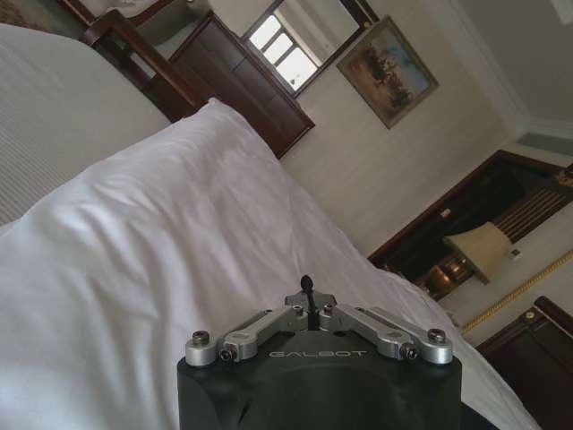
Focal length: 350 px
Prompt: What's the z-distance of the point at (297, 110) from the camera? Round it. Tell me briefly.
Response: About 2.9m.

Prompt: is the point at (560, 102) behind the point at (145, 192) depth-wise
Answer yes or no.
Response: yes

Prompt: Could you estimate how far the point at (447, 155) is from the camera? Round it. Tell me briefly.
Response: 3.6m.

